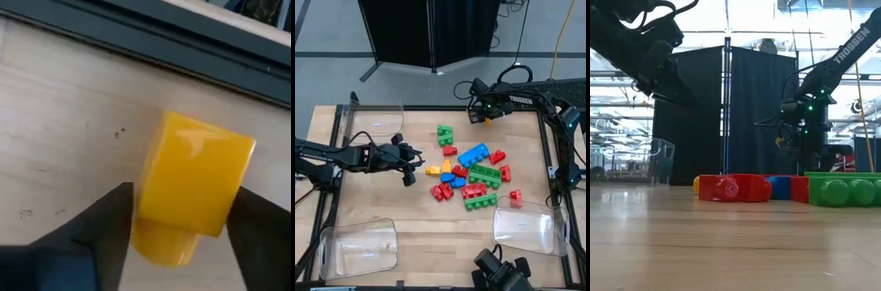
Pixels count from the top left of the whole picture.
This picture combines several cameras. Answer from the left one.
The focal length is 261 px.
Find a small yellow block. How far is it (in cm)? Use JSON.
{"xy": [193, 182], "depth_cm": 9.1}
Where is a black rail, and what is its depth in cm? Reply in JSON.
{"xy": [217, 48], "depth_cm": 10.3}
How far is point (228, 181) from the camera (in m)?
0.091
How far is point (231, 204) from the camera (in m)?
0.093
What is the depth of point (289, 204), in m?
0.132
